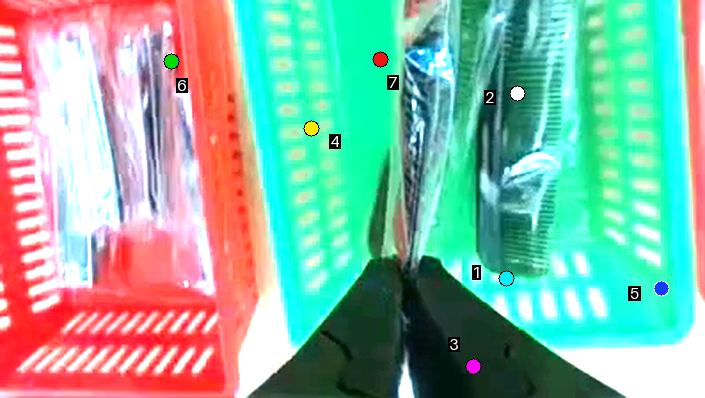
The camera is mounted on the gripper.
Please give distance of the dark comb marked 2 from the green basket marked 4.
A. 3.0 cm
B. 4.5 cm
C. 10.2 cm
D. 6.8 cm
D
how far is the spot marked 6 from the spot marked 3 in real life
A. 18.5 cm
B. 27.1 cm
A
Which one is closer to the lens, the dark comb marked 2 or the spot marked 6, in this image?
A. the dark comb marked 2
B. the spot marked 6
A
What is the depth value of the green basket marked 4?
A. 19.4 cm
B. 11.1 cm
A
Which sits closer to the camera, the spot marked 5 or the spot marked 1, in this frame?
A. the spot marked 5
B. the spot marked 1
A
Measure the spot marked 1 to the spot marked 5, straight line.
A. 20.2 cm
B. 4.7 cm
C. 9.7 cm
B
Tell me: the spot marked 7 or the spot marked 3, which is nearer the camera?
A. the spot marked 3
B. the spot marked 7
A
